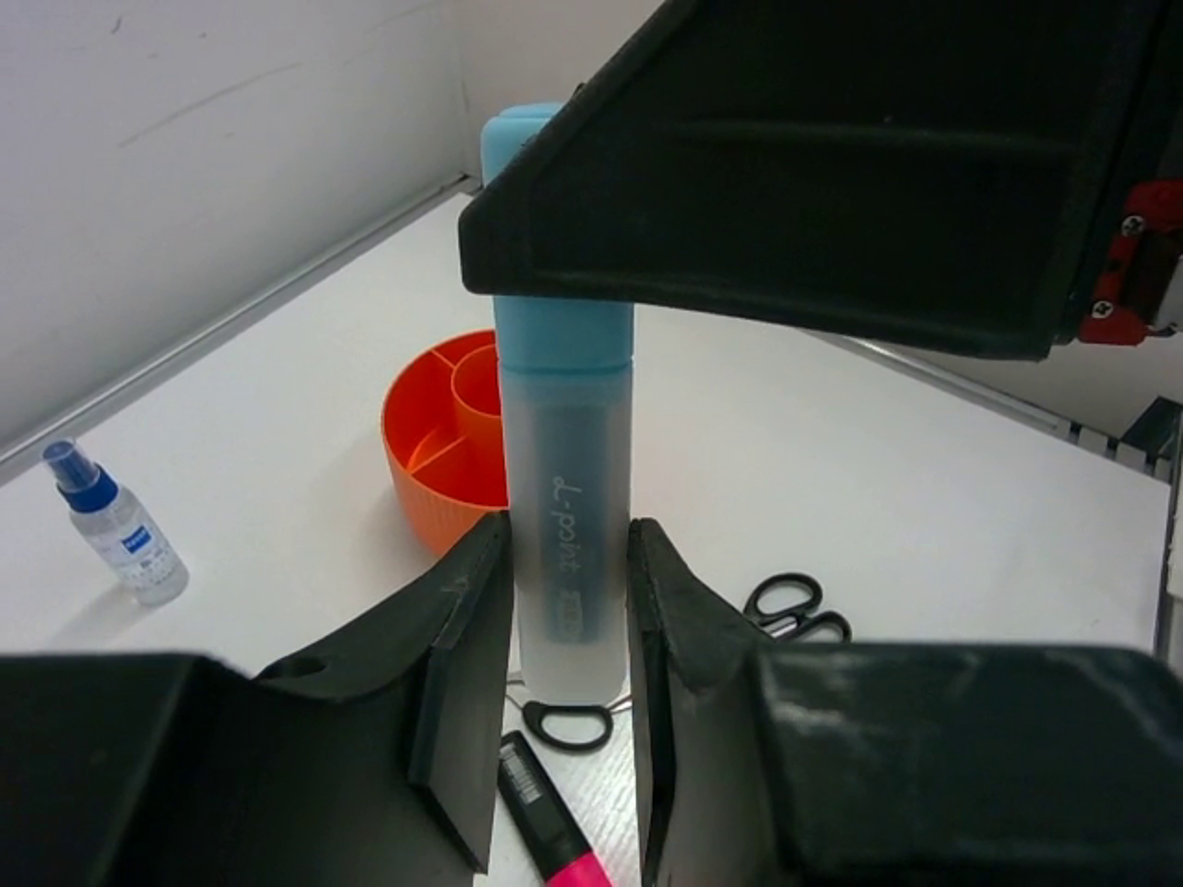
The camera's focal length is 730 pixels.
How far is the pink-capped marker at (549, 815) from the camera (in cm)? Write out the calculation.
True span ≈ 2.6 cm
Endpoints: (520, 832), (566, 806)
Span in pixels = √((566 - 520)² + (832 - 806)²) = 53 px
Depth = focal length · true span / span in pixels = 730 · 2.6 / 53 = 35.8 cm
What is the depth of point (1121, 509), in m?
0.53
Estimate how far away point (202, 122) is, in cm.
56.8
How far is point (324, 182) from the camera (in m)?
0.69
